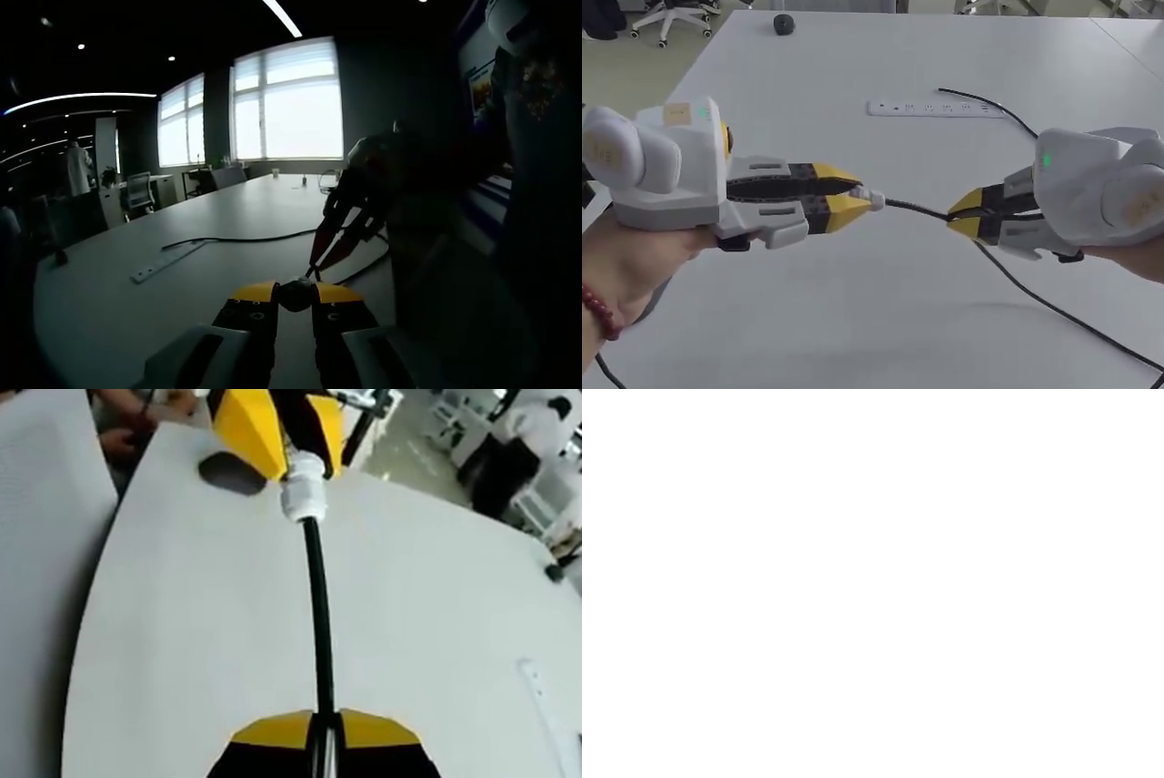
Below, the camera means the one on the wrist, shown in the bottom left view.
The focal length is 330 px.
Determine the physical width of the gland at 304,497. 18 millimetres
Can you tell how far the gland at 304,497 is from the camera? 136 millimetres
